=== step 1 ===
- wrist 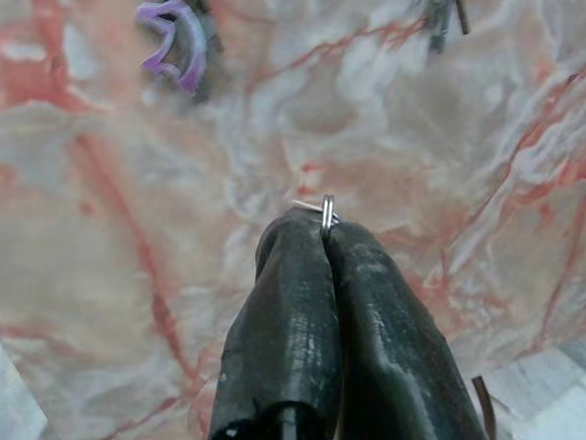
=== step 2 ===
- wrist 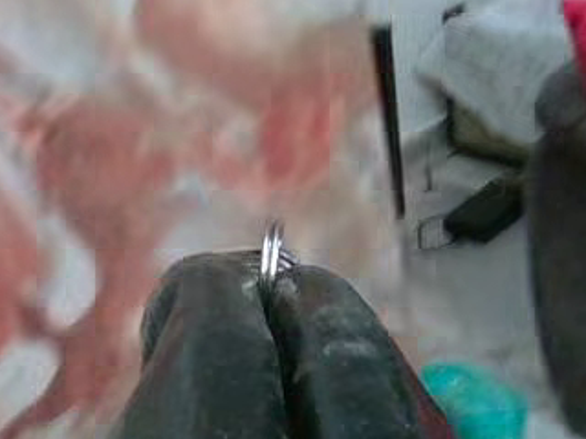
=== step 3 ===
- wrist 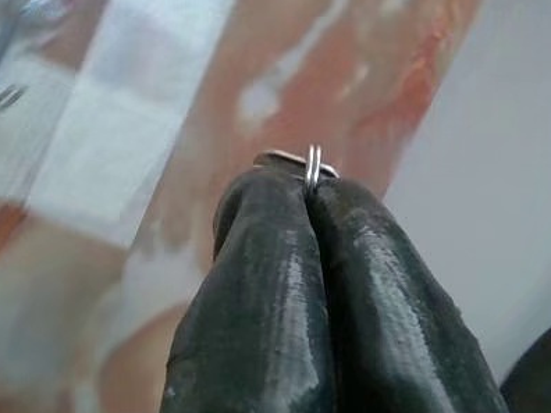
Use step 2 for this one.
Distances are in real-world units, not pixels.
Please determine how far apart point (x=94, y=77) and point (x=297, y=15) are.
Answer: Approximately 3.1in
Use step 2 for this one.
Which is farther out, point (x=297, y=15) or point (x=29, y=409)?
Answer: Point (x=297, y=15)
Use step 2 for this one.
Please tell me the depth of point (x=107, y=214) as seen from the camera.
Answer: Approximately 8.5in
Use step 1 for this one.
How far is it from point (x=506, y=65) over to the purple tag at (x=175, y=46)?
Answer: Approximately 12.2in
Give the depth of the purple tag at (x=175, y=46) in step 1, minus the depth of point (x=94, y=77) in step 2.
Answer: 2.4in
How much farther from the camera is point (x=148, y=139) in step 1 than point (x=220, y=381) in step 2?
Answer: 9.3in
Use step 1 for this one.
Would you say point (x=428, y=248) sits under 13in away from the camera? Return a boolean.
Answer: False
